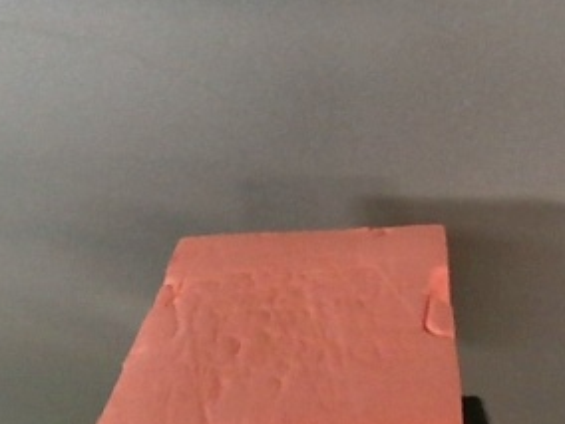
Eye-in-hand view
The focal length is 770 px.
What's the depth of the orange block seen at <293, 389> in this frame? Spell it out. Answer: thirteen centimetres
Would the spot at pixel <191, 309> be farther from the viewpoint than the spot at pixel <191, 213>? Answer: no
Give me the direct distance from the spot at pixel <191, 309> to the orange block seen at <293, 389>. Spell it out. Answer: three centimetres
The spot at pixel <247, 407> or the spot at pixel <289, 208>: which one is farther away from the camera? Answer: the spot at pixel <289, 208>
